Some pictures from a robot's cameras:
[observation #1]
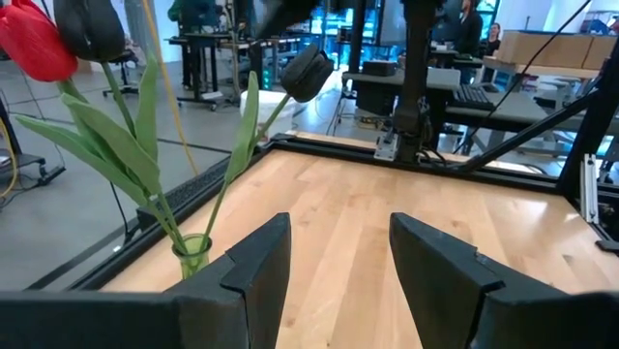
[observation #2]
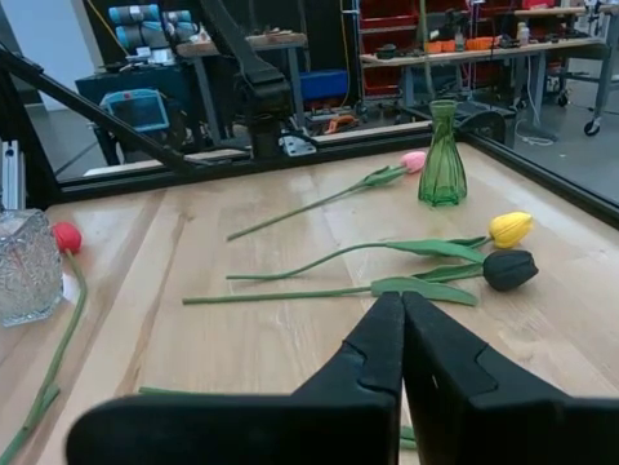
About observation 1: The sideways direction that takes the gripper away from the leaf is right.
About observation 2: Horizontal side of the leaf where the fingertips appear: left
